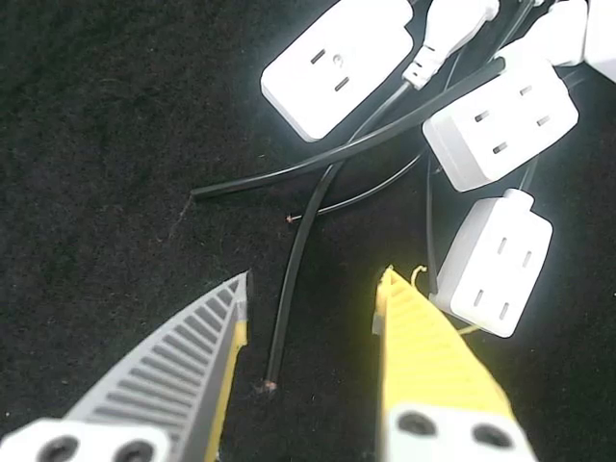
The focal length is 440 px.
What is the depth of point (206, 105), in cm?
16.0
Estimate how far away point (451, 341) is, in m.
0.104
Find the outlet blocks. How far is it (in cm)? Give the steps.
Location: (350, 53)
Edges: (312, 25), (374, 91)
Apparent size = √((374 − 312)² + (91 − 25)²) = 91 px
Actual size ≈ 2.9 cm
Depth = focal length × actual size / apparent size = 440 × 2.9 / 91 = 14.0 cm
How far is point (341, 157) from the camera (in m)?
0.164
